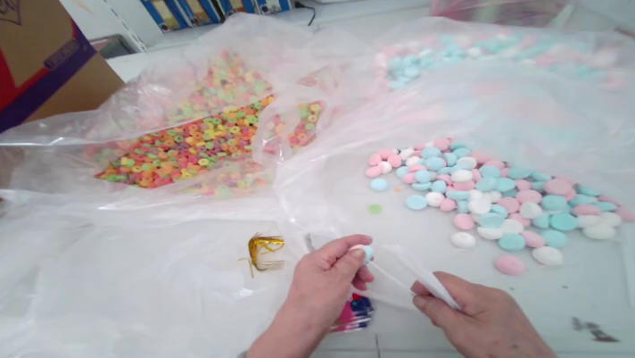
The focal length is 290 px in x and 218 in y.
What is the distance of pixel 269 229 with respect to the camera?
1.332 ft

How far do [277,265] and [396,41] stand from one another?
51.5 centimetres

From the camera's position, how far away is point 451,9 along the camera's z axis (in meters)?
0.697

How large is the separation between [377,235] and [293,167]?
163mm

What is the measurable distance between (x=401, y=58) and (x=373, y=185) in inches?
11.91

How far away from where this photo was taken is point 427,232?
14.56 inches

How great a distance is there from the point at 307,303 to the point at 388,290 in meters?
0.131

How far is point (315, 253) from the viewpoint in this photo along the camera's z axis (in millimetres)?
277

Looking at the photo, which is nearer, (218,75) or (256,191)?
(256,191)

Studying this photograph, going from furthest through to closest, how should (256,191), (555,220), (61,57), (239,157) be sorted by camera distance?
(61,57), (239,157), (256,191), (555,220)

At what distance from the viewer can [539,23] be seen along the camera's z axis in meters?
0.682

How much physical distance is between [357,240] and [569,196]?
0.269 metres

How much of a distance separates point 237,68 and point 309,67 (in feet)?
0.570

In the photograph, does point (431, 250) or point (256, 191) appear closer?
point (431, 250)

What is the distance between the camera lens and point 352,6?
987mm

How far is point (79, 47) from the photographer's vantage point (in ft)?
2.054

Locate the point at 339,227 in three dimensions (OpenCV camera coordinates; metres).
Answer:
(0.029, 0.086, 0.378)

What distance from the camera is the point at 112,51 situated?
1204 millimetres

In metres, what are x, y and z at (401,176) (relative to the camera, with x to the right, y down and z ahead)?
(0.128, -0.006, 0.443)

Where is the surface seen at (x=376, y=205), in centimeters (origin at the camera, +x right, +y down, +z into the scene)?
(8.3, 5.1, 40.8)

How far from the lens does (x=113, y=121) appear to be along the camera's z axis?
37.3cm

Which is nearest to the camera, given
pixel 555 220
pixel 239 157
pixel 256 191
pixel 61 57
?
pixel 555 220
